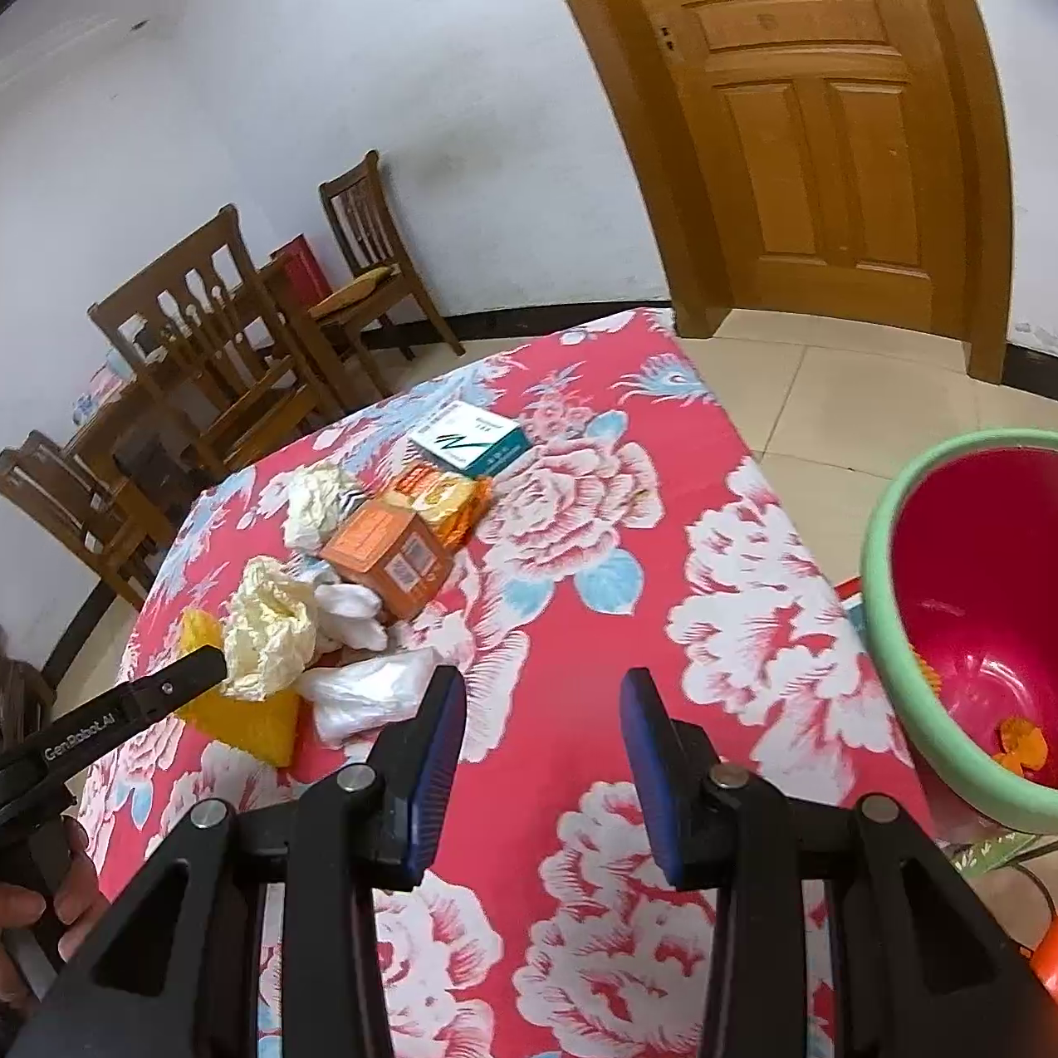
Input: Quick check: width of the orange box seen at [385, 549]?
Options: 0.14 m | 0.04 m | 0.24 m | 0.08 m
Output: 0.04 m
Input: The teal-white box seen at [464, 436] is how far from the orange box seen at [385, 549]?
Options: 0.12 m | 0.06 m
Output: 0.12 m
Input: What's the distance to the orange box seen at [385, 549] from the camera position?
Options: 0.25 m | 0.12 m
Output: 0.25 m
